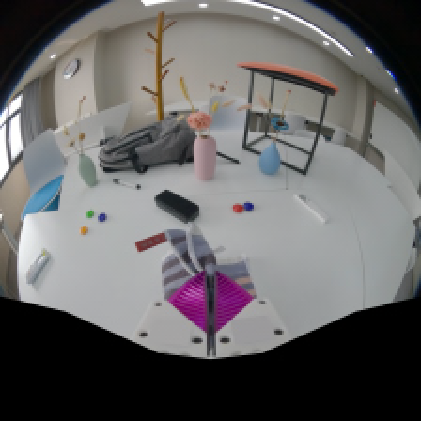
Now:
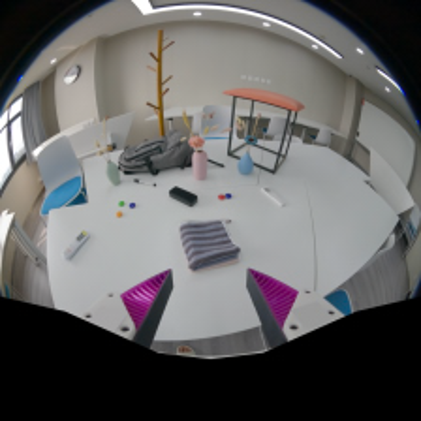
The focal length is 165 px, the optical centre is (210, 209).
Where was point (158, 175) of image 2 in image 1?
[146, 174]
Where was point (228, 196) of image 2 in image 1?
[248, 206]
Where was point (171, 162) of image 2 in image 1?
[165, 155]
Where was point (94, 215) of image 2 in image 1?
[60, 227]
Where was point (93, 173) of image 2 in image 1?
[73, 172]
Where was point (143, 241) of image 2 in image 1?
[109, 280]
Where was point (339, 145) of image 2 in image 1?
[352, 148]
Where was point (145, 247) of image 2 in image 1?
[111, 290]
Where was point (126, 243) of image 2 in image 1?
[87, 278]
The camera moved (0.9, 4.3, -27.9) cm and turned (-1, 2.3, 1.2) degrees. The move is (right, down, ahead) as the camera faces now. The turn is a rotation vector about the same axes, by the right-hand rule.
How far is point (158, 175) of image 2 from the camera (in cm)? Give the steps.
Match in image 1: (146, 174)
Lens distortion: too large to triangulate
Estimated depth ~ 87.6 cm
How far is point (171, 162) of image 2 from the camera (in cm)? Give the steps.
Match in image 1: (165, 155)
Lens distortion: too large to triangulate
Estimated depth ~ 87.7 cm
